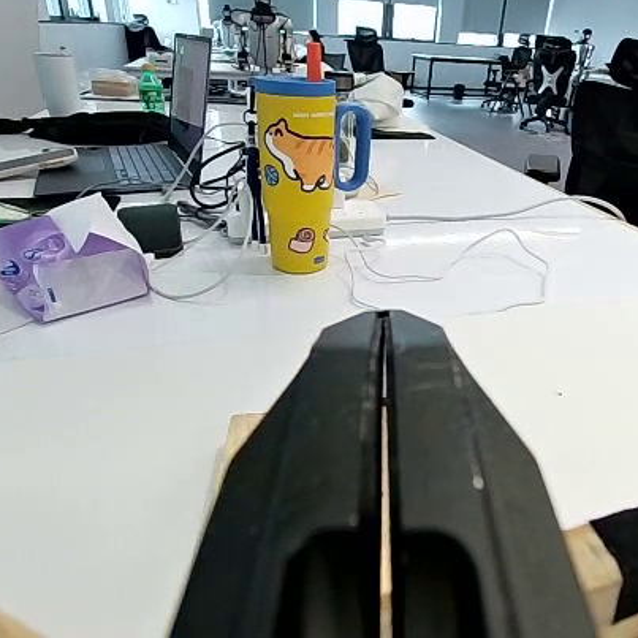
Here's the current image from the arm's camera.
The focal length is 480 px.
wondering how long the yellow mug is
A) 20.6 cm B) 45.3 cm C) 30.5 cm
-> A
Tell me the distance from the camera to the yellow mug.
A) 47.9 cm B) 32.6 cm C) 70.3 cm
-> A
